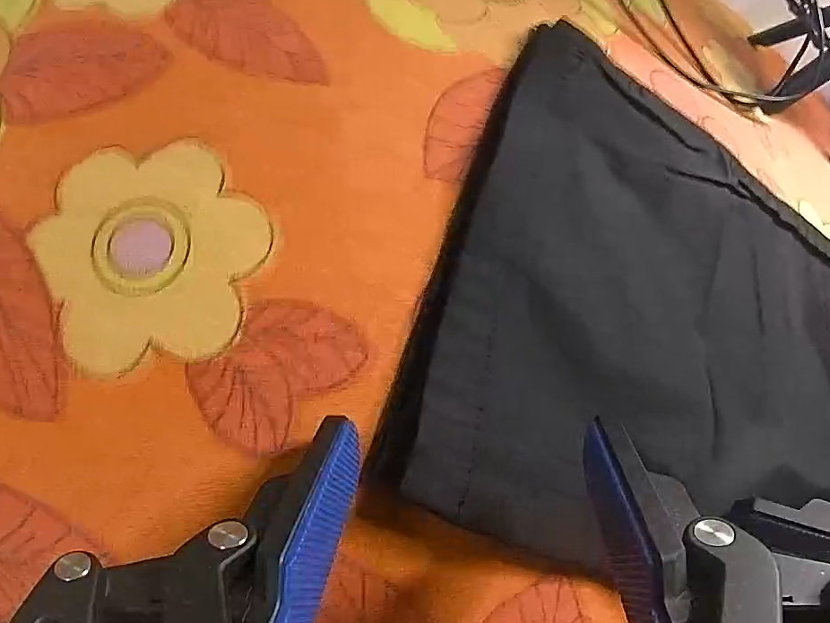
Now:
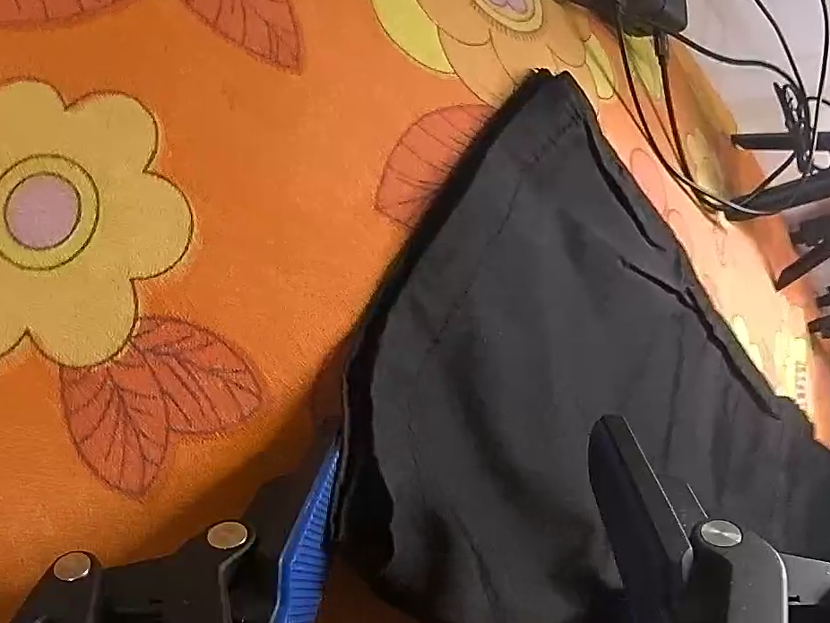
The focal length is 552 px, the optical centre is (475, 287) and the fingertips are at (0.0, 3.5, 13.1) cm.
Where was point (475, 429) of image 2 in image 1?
[568, 339]
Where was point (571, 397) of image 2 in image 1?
[650, 297]
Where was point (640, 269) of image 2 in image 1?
[687, 172]
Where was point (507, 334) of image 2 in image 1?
[574, 252]
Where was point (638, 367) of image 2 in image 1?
[711, 261]
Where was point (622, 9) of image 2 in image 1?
out of view
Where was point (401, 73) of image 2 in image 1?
[416, 61]
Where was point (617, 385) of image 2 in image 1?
[693, 280]
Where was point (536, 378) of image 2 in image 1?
[613, 285]
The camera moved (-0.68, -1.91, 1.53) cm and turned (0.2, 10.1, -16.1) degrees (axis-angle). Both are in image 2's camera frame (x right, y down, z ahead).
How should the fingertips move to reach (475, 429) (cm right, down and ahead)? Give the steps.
Match in image 1: (568, 339)
Lens distortion: small
Corrected for the turn = (568, 339) rotated by (-0.2, -10.1, 16.1) degrees = (453, 350)
Disparity in y = 350 - 429 = -79 px
Pixels from centre = 350 - 287 = 63 px
Depth = (focal length * move down - pixels from centre * move ahead) / disparity = (552 * (-1.91) - 63 * 1.53) / (-79) = (-1054.32 - 96.39) / (-79) = -1150.71 / (-79) = 14.6 cm
Right of the camera = (x - centre x) * depth / focal length = (475 - 475) * 14.6 / 552 = 0.0 cm
Down from the camera = (y - centre y) * depth / focal length = (429 - 287) * 14.6 / 552 = 3.8 cm
From the fingertips = (right, down, depth) - fingertips = (0.0, 3.8, 14.6) - (0.0, 3.5, 13.1) = (0.0, 0.3, 1.5) cm
Between the fingers? maybe
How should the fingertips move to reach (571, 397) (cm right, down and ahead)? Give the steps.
Match in image 1: (650, 297)
Lens distortion: small
Corrected for the turn = (650, 297) rotated by (-0.2, -10.1, 16.1) degrees = (539, 332)
Disparity in y = 332 - 397 = -65 px
Pixels from centre = 332 - 287 = 45 px
Depth = (focal length * move down - pixels from centre * move ahead) / disparity = (552 * (-1.91) - 45 * 1.53) / (-65) = (-1054.32 - 68.85) / (-65) = -1123.17 / (-65) = 17.3 cm
Right of the camera = (x - centre x) * depth / focal length = (571 - 475) * 17.3 / 552 = 3.0 cm
Down from the camera = (y - centre y) * depth / focal length = (397 - 287) * 17.3 / 552 = 3.4 cm
From the fingertips = (right, down, depth) - fingertips = (3.0, 3.4, 17.3) - (0.0, 3.5, 13.1) = (3.0, -0.1, 4.2) cm
Between the fingers? no
